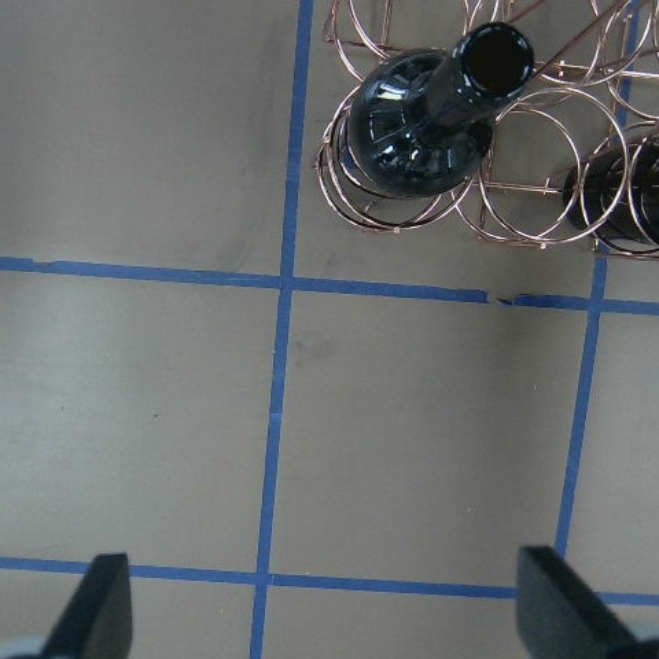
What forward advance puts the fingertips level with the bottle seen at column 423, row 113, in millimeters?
125mm from the fingertips.
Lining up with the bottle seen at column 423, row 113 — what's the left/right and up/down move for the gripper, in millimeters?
About 52mm to the right and 141mm up.
